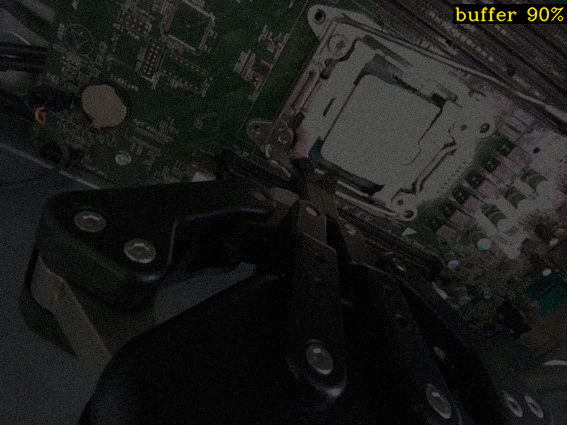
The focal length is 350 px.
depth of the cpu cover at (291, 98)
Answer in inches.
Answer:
6.2 in
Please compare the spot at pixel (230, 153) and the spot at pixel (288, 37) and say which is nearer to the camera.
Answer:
the spot at pixel (288, 37)
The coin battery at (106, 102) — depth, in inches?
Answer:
6.2 in
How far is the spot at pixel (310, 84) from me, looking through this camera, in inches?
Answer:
6.0 in
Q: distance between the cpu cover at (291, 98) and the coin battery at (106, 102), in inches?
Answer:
3.3 in
